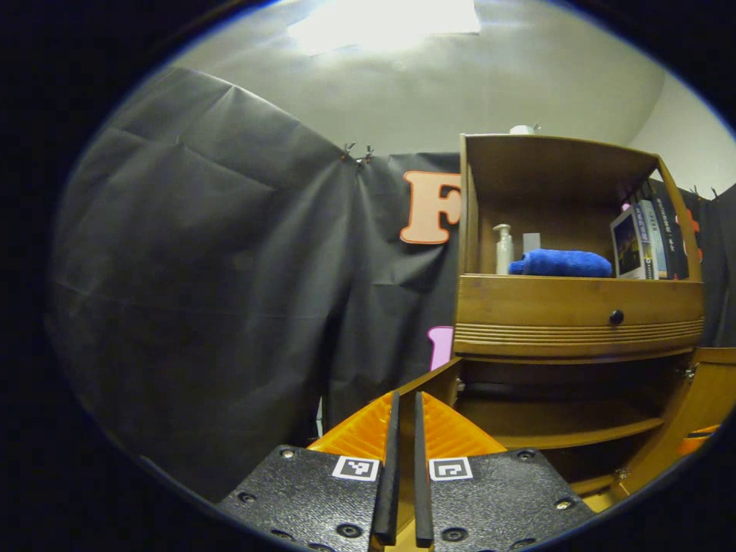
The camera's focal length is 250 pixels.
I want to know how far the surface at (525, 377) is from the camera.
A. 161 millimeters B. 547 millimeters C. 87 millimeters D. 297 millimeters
B
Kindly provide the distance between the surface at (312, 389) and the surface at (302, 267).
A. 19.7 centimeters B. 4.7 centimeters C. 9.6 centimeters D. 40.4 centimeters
D
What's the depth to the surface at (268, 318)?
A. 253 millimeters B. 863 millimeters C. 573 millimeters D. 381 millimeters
C
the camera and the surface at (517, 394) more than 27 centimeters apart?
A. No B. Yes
B
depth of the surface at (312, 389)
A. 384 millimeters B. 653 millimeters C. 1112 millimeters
B
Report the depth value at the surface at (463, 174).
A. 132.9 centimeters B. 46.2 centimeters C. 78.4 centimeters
B
